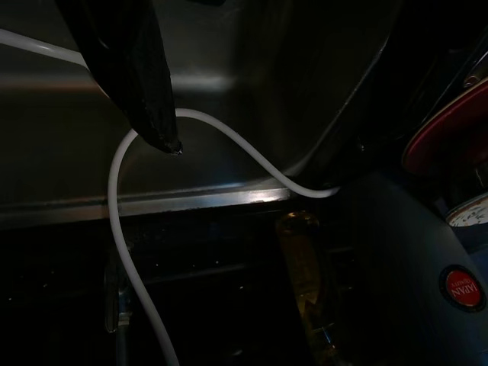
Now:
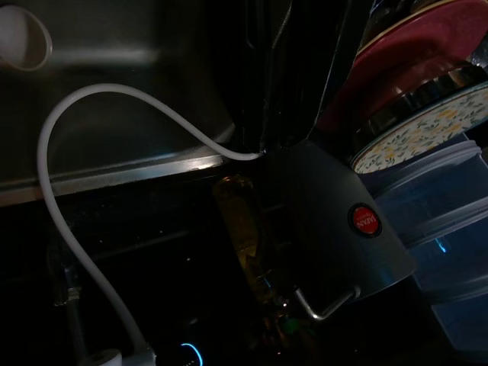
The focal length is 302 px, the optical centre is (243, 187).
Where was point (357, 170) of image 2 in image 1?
[452, 223]
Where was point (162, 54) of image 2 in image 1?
[238, 81]
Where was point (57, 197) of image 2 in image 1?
[121, 217]
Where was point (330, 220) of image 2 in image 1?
[414, 281]
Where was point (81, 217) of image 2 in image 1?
[141, 239]
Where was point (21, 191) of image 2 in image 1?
[90, 209]
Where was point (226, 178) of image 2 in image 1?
[291, 214]
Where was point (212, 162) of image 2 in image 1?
[278, 196]
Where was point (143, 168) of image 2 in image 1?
[207, 195]
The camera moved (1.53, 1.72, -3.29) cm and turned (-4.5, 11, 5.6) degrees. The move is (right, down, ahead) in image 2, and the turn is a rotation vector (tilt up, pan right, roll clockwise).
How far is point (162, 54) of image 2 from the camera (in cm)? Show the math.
Same point in image 1: (238, 81)
Lens distortion: small
Corrected for the turn = (238, 81) rotated by (4.5, -11, -5.6) degrees = (166, 54)
Disparity in x = 166 - 162 = 4 px, too small to triangulate
Depth by eye ≈ 49.6 cm
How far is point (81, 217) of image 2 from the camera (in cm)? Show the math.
Same point in image 1: (141, 239)
Lens distortion: small
Corrected for the turn = (141, 239) rotated by (4.5, -11, -5.6) degrees = (78, 232)
Disparity in y = 232 - 217 = 15 px
Pixels from centre = 232 - 187 = 45 px
Depth = (focal length × move down - pixels from centre × move ahead) / disparity = (302 × 1.72 - 45 × (-3.29)) / 15 = (519.44 - (-148.05)) / 15 = 667.49 / 15 = 44.5 cm
